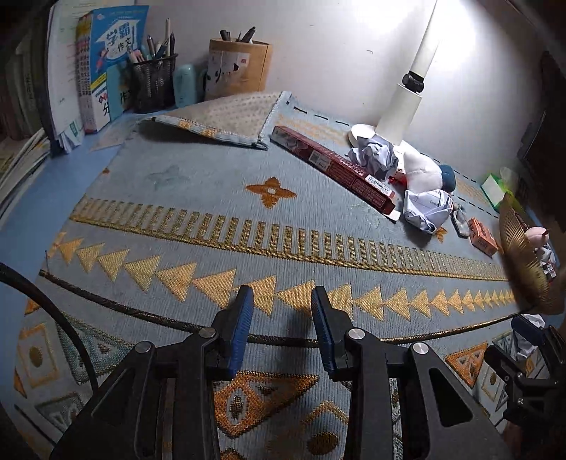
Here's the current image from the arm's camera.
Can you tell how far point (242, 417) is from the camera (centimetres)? Point (242, 417) sits about 8.4 centimetres away.
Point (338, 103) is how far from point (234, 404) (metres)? It's about 0.429 metres.
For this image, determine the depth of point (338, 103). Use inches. Roughly 13.1 inches.
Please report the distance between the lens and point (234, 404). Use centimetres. I'd say 8.8 centimetres.
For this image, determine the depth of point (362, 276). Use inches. Estimated at 6.1 inches.
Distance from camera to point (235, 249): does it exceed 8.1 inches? nope
